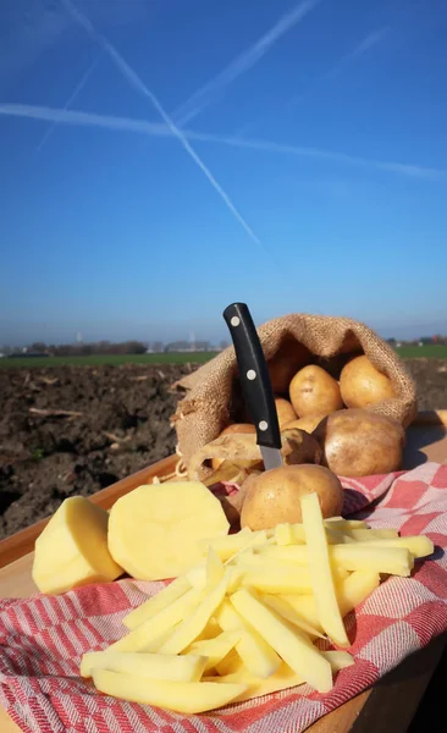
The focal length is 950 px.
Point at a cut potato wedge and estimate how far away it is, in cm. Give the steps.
Position in the image: (167, 692)
Endpoints: (94, 683), (241, 694)
Size in pixels = sqrt((241 - 94)^2 + (694 - 683)^2) = 147 px
Actual size: about 7.3 cm
Depth = focal length * actual size / size in pixels = 950 * 7.3 / 147 = 47.2 cm
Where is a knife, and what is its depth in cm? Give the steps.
Position in the image: (255, 382)
Endpoints: (236, 303), (276, 467)
Size in pixels = sqrt((276 - 236)^2 + (467 - 303)^2) = 169 px
Actual size: about 13.4 cm
Depth = focal length * actual size / size in pixels = 950 * 13.4 / 169 = 75.3 cm
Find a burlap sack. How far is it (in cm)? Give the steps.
Position in the image: (292, 354)
Endpoints: (177, 406), (390, 347)
Size in pixels = sqrt((390 - 177)^2 + (406 - 347)^2) = 221 px
Actual size: about 21.1 cm
Depth = focal length * actual size / size in pixels = 950 * 21.1 / 221 = 90.7 cm
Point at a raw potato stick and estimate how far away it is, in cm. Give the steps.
Position in the image: (321, 571)
Endpoints: (307, 494), (338, 645)
Size in pixels = sqrt((338 - 307)^2 + (645 - 494)^2) = 154 px
Actual size: about 8.4 cm
Depth = focal length * actual size / size in pixels = 950 * 8.4 / 154 = 51.8 cm
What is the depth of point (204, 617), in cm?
50.5
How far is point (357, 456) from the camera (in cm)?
79.3
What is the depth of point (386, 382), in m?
0.92
